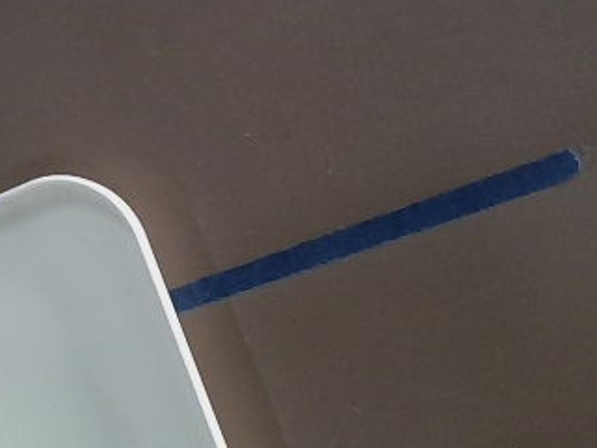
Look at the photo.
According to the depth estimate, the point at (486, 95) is 0.297 metres from the camera.
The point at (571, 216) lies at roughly 0.297 metres from the camera.
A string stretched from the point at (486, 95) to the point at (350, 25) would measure 0.052 metres.
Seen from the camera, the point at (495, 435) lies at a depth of 0.309 metres.
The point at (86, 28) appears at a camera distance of 0.317 metres.
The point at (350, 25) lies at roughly 0.301 metres from the camera.
